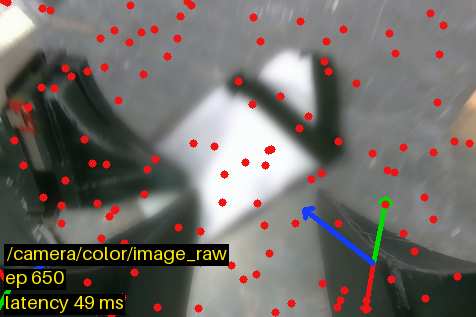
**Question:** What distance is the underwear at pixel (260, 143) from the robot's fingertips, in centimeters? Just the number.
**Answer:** 10.6

